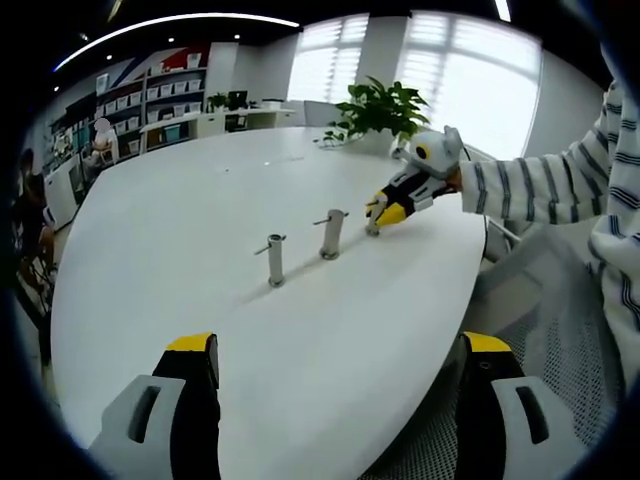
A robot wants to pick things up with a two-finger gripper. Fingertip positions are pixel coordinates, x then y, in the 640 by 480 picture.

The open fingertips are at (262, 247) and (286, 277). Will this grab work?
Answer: Yes

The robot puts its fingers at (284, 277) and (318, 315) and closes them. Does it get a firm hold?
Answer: No

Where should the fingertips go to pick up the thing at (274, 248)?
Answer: [[252, 267], [288, 256]]

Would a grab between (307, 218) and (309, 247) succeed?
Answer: No

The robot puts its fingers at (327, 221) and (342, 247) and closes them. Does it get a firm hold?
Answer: Yes

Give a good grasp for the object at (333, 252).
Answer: [[306, 229], [355, 235]]

